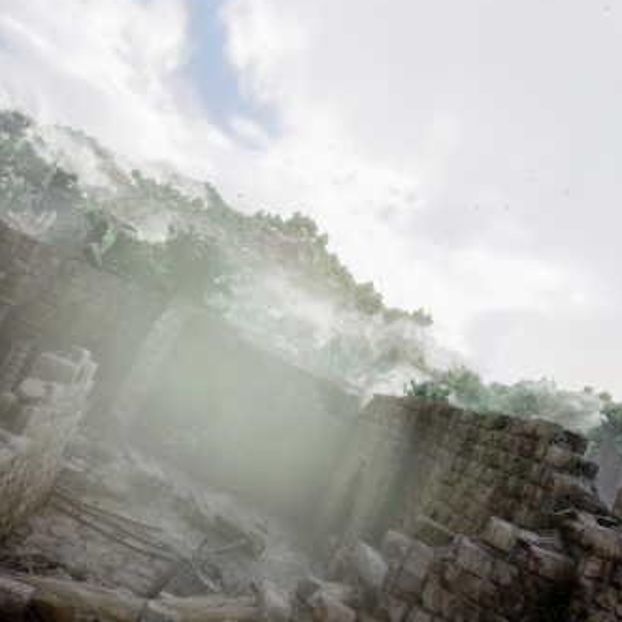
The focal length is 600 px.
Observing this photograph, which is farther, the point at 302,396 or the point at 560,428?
the point at 302,396

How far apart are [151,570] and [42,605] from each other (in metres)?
6.55

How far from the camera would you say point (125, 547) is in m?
15.2

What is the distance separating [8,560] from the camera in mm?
11311

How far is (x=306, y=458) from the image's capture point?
28.6m

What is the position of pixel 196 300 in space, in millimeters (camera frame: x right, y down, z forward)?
(-10089, -821, 52646)

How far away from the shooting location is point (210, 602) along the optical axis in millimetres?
9141

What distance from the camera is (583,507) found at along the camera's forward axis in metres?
10.5

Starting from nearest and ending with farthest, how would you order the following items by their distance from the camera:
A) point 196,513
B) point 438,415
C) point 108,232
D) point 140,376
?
1. point 438,415
2. point 196,513
3. point 140,376
4. point 108,232

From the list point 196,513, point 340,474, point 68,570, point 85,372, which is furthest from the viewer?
point 340,474

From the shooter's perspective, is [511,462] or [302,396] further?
[302,396]

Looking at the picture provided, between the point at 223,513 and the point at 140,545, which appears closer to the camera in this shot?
the point at 140,545

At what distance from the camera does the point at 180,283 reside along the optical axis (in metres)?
54.9

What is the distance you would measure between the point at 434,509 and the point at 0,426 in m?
10.4

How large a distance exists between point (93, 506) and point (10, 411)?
697cm

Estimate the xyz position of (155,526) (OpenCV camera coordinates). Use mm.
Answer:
(-4551, 6302, 17478)

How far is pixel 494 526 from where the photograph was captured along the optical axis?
366 inches

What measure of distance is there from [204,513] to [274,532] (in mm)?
4865

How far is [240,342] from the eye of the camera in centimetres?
2866

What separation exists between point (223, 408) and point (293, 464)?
4.23 m

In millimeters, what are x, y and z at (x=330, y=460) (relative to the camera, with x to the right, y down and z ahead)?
(874, 7053, 28287)

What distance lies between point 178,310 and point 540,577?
18.1 m

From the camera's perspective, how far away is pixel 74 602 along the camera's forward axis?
8.63 meters
